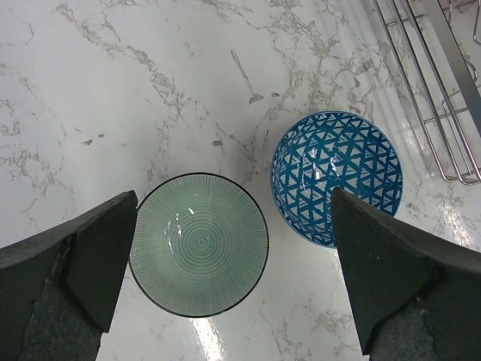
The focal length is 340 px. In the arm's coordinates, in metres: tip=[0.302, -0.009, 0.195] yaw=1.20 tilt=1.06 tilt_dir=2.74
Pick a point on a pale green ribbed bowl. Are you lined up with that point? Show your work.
Pale green ribbed bowl: at (200, 249)
Spot straight below the gripper: (224, 208)
Gap right in the image: about -0.022 m
Gap up in the image: about -0.037 m
Image right, in the arm's axes = (cos(yaw), sin(yaw)) = (cos(1.20), sin(1.20)) = (0.362, 0.932)
Image up, in the arm's axes = (-sin(yaw), cos(yaw)) = (-0.932, 0.362)
Move = gap right * image right + gap up * image up = -0.022 * (0.362, 0.932) + (-0.037) * (-0.932, 0.362) = (0.027, -0.034) m
New position = tip + move = (0.302, -0.009) + (0.027, -0.034) = (0.329, -0.043) m
Length of the move = sqrt(0.027^2 + (-0.034)^2) = 0.043 m
Lined up (within 0.02 m)? 0.043 >= 0.02, so no
